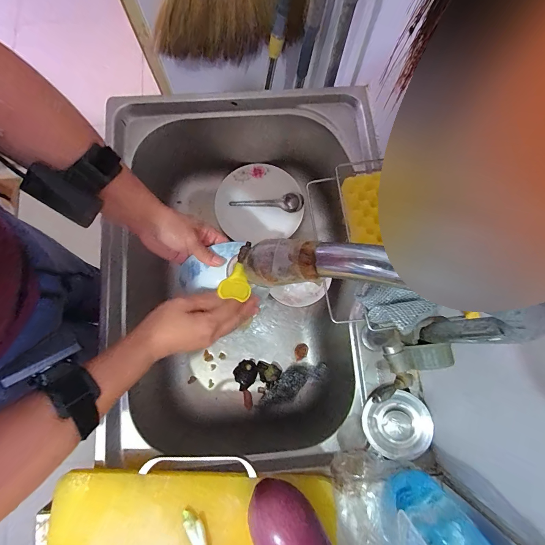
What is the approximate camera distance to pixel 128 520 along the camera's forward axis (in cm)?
34.6

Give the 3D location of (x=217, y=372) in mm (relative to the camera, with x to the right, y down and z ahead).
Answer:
(-105, 189, 577)

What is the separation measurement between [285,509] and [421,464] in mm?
199

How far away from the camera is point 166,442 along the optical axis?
453 millimetres

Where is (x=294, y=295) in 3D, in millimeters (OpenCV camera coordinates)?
(41, 43, 567)

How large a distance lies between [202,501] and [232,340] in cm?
27.3

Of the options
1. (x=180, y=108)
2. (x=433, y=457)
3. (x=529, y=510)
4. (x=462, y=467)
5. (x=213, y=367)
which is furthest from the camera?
(x=213, y=367)

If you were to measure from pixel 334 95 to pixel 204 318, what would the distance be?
1.378 ft

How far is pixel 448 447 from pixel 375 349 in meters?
0.135

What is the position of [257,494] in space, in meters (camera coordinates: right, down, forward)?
(-0.016, 0.235, 0.321)

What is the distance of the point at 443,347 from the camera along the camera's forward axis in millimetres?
265

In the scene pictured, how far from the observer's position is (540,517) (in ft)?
0.774

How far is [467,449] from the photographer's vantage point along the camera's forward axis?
1.063ft

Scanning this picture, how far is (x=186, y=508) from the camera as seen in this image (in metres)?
0.347

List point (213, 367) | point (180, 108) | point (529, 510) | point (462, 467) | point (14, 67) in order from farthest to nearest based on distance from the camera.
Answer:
point (213, 367) → point (180, 108) → point (462, 467) → point (14, 67) → point (529, 510)

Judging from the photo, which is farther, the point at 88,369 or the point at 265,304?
the point at 265,304

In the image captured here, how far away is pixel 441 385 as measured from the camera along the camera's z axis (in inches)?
14.11

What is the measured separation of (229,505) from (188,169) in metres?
0.580

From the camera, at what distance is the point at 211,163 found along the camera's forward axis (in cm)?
63.5

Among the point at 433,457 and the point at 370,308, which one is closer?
the point at 370,308

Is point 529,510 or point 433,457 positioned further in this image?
point 433,457

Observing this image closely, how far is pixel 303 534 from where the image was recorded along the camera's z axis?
0.984 ft

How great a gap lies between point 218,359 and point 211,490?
246 millimetres
